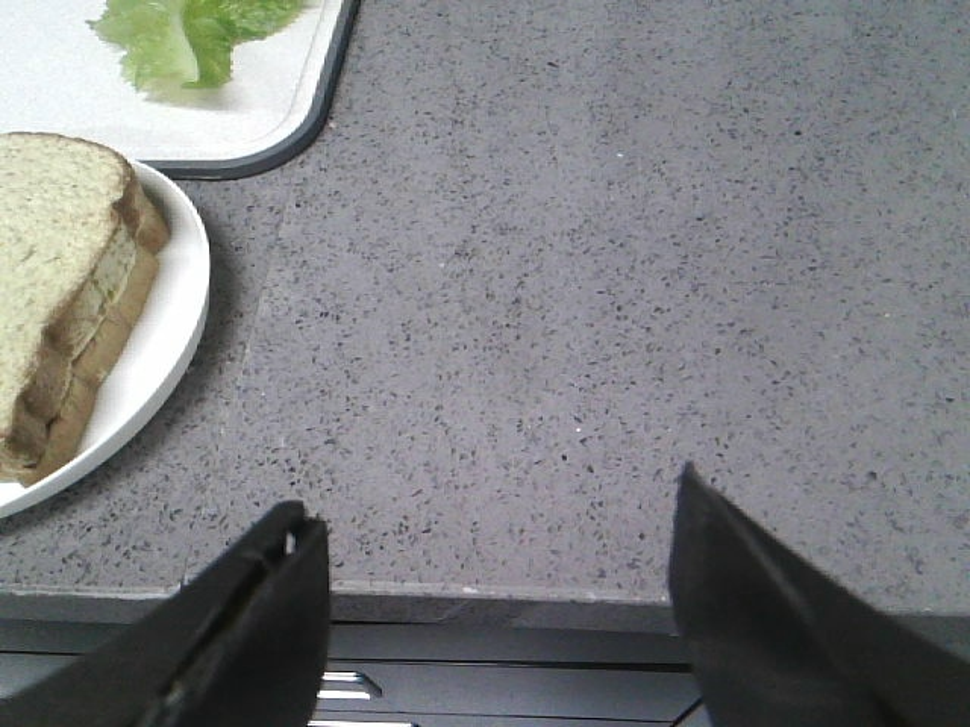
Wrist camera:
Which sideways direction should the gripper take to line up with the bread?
left
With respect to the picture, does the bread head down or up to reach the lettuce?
up
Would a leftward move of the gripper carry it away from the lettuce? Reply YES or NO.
NO
